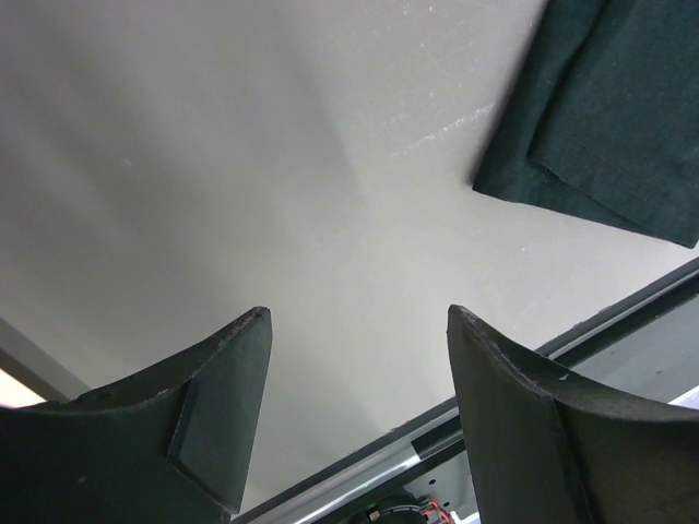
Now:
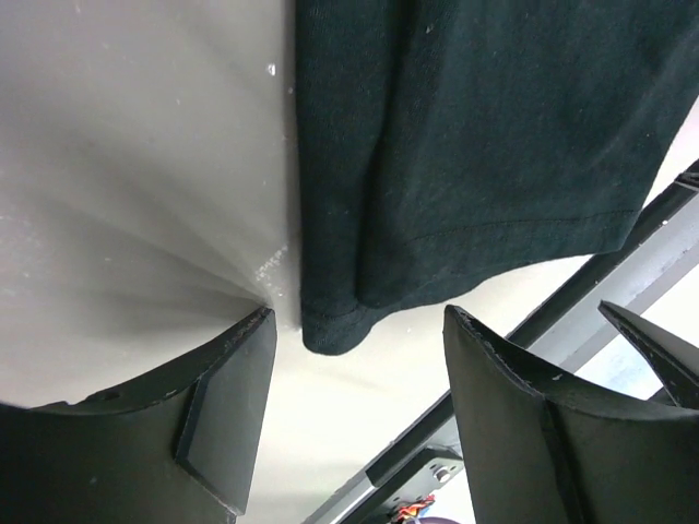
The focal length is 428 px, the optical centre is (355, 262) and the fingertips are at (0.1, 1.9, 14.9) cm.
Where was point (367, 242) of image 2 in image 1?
[551, 110]
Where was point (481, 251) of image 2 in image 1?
[601, 182]
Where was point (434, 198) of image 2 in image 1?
[590, 111]
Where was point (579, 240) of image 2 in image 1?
[665, 218]
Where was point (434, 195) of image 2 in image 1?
[591, 109]
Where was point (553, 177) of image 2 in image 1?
[658, 149]
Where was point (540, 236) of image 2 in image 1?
[639, 197]
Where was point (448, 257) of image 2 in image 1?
[582, 168]
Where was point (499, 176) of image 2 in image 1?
[627, 124]
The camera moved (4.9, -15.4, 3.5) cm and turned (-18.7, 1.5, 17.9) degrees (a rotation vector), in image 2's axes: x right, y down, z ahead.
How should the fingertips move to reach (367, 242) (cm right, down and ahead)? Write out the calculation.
Match in image 1: (551, 110)
Lens distortion: small
With the camera's turn undone = (551, 110) rotated by (18.7, -1.5, -17.9) degrees = (488, -139)
Shift in y = -139 - 242 = -381 px
Pixels from centre = -139 - 262 = -401 px
Depth = (focal length × move down - pixels from centre × move ahead) / shift = (428 × (-15.4) - (-401) × 3.5) / (-381) = (-6591.2 - (-1403.5)) / (-381) = -5187.7 / (-381) = 13.6 cm
Right of the camera = (x - centre x) × depth / focal length = (367 - 355) × 13.6 / 428 = 0.4 cm
Down from the camera = (y - centre y) × depth / focal length = (242 - 262) × 13.6 / 428 = -0.6 cm
Offset = (right, down, depth) - fingertips = (0.4, -0.6, 13.6) - (0.1, 1.9, 14.9) = (0.3, -2.5, -1.3) cm
Between the fingers? no
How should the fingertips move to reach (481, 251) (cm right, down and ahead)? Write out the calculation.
Match in image 1: (601, 182)
Lens distortion: small
With the camera's turn undone = (601, 182) rotated by (18.7, -1.5, -17.9) degrees = (559, -59)
Shift in y = -59 - 251 = -310 px
Pixels from centre = -59 - 262 = -321 px
Depth = (focal length × move down - pixels from centre × move ahead) / shift = (428 × (-15.4) - (-321) × 3.5) / (-310) = (-6591.2 - (-1123.5)) / (-310) = -5467.7 / (-310) = 17.6 cm
Right of the camera = (x - centre x) × depth / focal length = (481 - 355) × 17.6 / 428 = 5.2 cm
Down from the camera = (y - centre y) × depth / focal length = (251 - 262) × 17.6 / 428 = -0.5 cm
Offset = (right, down, depth) - fingertips = (5.2, -0.5, 17.6) - (0.1, 1.9, 14.9) = (5.1, -2.4, 2.7) cm
Between the fingers? no
